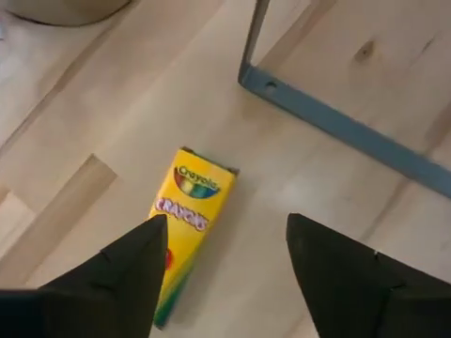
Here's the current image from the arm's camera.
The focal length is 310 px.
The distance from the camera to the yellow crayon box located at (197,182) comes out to 17.6cm.
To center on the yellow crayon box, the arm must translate left.
